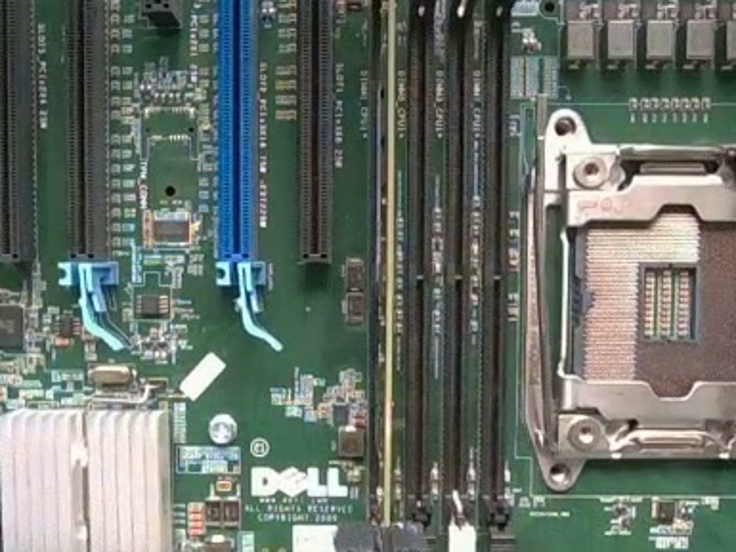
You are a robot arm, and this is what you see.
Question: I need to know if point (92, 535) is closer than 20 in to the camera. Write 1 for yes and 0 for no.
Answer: 1

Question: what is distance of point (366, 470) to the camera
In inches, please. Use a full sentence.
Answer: From the lens, point (366, 470) is about 8.2 in away.

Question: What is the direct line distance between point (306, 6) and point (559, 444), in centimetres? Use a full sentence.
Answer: The distance from point (306, 6) to point (559, 444) is 13.5 cm.

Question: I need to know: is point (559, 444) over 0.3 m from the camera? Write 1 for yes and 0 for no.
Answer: 0

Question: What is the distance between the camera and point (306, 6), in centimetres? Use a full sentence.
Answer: Point (306, 6) sits 20.2 cm from the camera.

